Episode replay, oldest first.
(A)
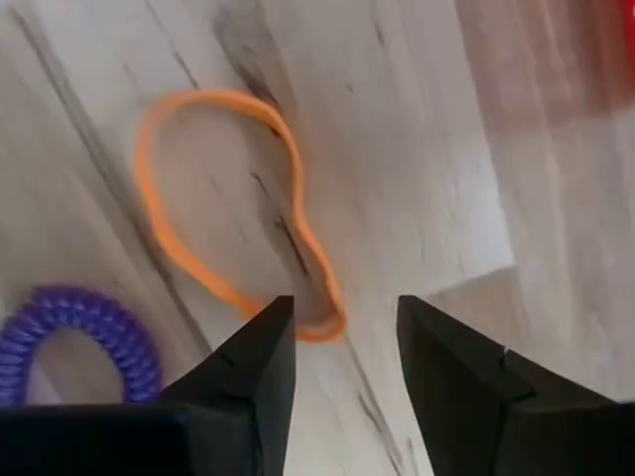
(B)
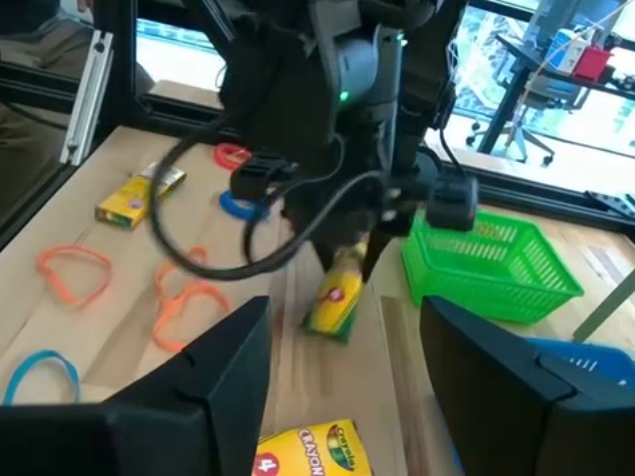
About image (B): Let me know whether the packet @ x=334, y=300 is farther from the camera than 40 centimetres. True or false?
False
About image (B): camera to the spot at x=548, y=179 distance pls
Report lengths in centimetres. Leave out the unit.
70.1
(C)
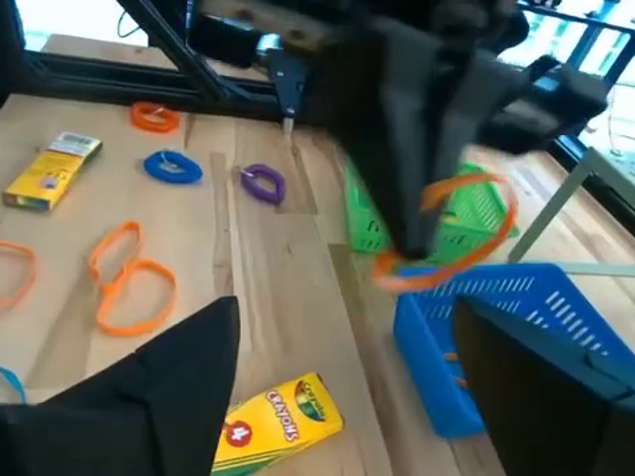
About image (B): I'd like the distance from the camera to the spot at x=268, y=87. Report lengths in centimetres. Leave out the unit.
21.0
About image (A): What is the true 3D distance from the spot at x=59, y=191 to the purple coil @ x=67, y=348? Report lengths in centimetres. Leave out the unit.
4.1
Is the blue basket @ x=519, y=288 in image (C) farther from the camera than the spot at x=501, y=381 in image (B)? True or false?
True
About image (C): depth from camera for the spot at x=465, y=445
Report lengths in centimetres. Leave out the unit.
28.5
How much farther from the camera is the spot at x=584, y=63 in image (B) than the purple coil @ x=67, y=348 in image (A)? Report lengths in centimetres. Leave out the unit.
195.1
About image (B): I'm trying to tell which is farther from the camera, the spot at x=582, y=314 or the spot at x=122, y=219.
spot at x=582, y=314
